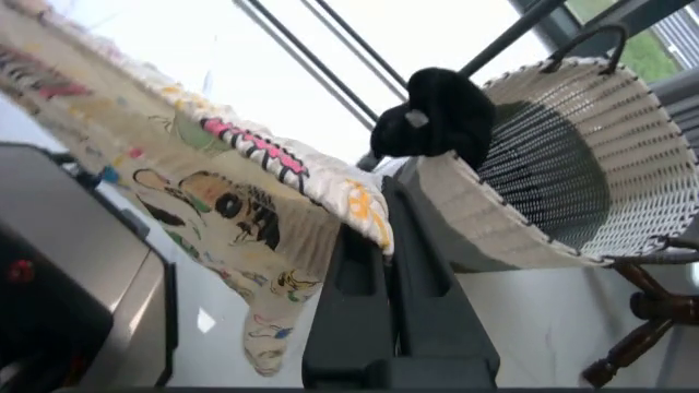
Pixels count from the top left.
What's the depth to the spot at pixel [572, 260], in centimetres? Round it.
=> 48 centimetres
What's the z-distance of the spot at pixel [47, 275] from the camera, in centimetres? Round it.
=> 46 centimetres
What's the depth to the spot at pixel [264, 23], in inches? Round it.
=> 35 inches
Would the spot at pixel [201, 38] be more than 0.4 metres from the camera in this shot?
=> Yes
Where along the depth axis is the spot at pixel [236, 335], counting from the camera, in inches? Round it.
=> 29 inches
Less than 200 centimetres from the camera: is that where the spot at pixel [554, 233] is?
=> Yes
